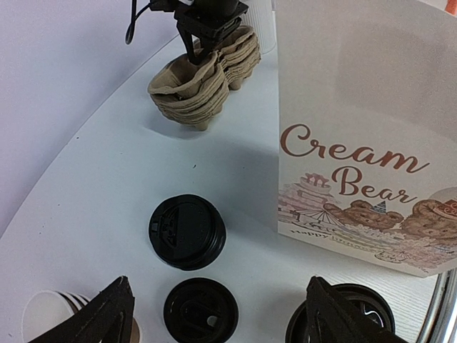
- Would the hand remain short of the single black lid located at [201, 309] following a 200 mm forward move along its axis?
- no
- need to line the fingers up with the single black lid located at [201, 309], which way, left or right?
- Left.
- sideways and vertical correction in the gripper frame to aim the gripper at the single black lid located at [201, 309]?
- Left by 23 mm and down by 161 mm.
